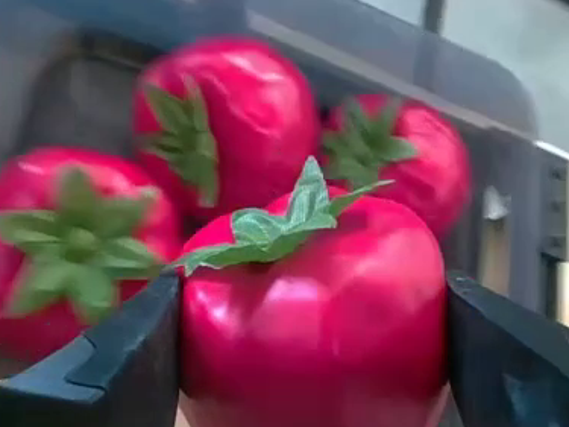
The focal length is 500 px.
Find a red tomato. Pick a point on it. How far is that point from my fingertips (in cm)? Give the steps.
Where the fingertips would meet: pixel (326, 297), depth ≈ 10.9 cm
Red tomato: pixel (411, 154), depth ≈ 18.1 cm
Forward = object depth - fingertip depth = 18.1 - 10.9 = 7.2 cm
Right of the fingertips ≈ 3.8 cm
Down from the fingertips ≈ -4.0 cm
Straight-line distance = sqrt(forward^2 + right^2 + down^2) = sqrt(7.2^2 + 3.8^2 + (-4.0)^2) = 9.1 cm
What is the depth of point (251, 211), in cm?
10.5
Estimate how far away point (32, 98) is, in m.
0.203
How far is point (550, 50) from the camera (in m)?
1.677
